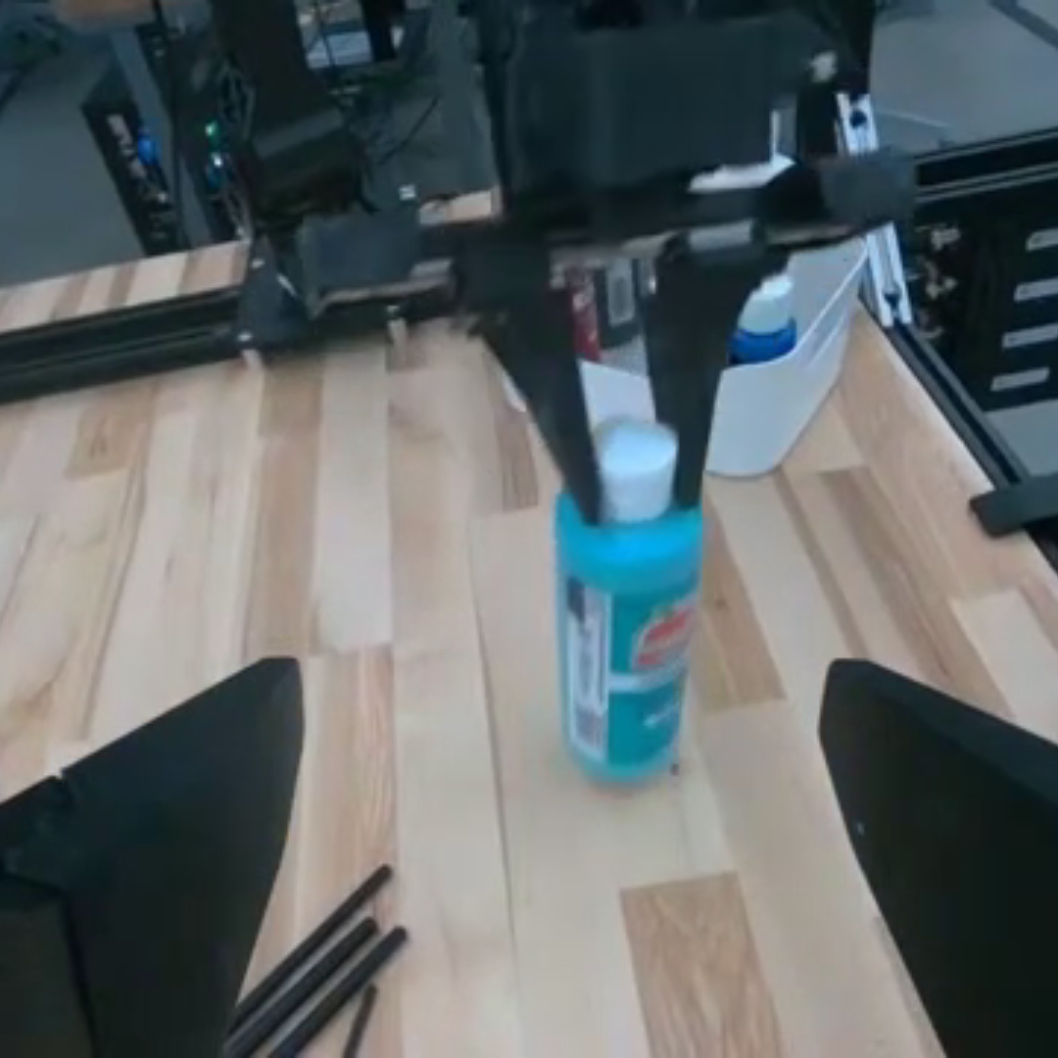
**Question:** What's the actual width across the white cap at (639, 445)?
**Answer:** about 2.2 cm

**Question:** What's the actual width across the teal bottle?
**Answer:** about 4.7 cm

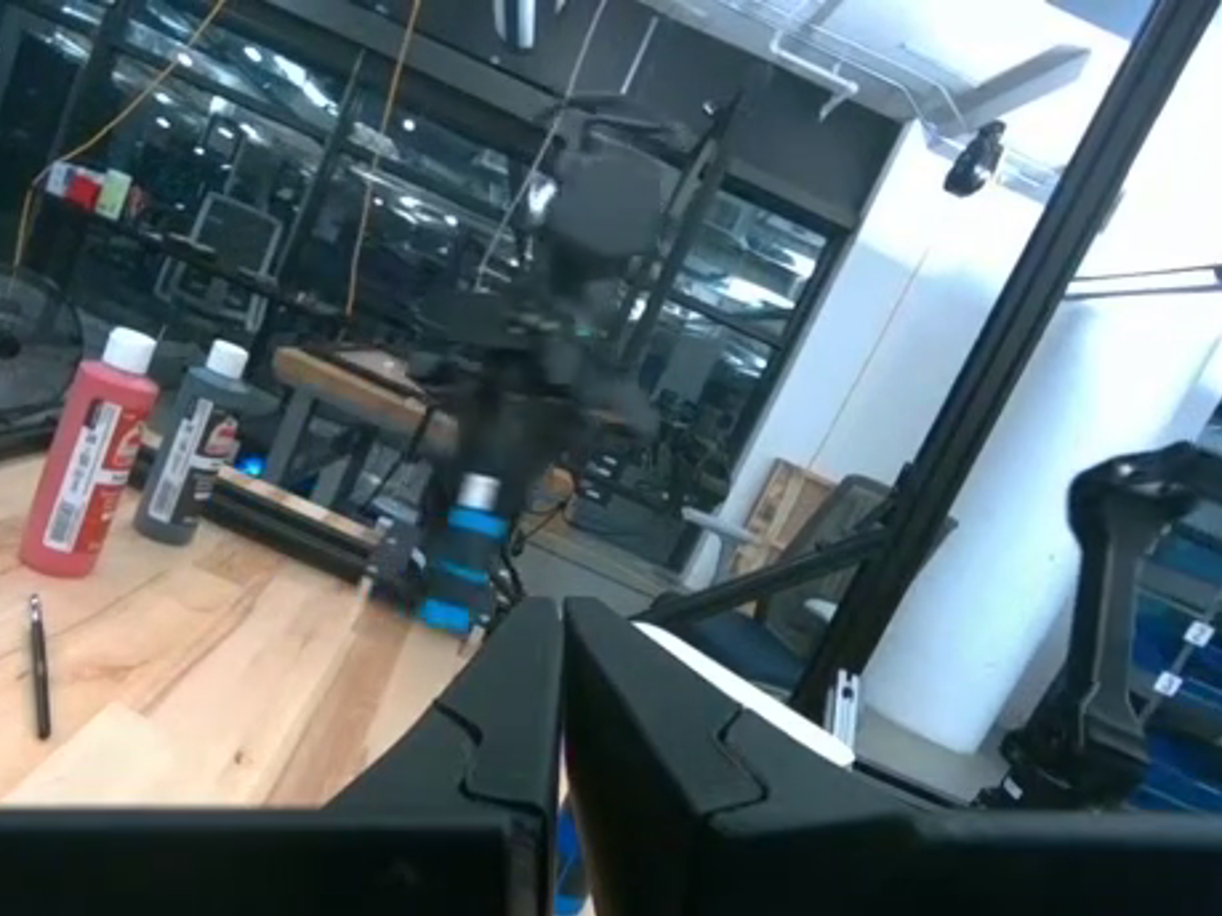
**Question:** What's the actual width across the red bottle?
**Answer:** about 4.7 cm

